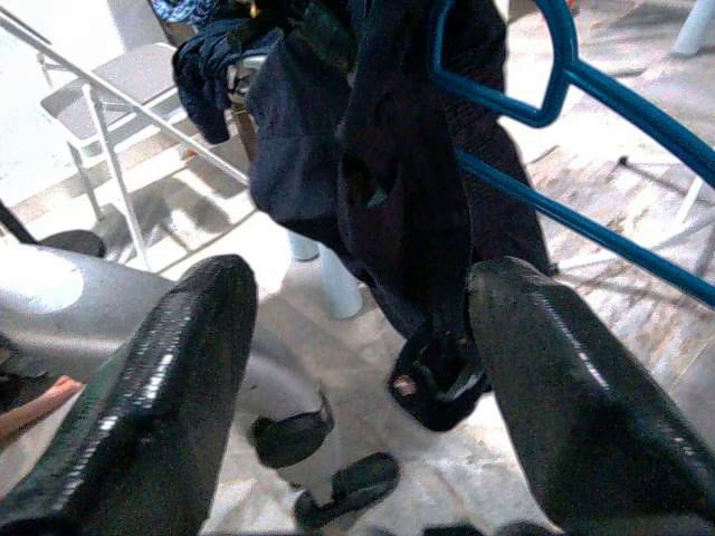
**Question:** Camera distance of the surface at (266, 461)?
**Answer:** about 48.0 centimetres

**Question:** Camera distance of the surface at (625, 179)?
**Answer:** about 123.8 centimetres

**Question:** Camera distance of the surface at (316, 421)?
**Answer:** about 48.4 centimetres

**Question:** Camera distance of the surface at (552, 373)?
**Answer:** about 6.5 centimetres

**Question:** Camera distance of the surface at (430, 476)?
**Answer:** about 80.8 centimetres

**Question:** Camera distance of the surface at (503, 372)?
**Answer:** about 8.3 centimetres

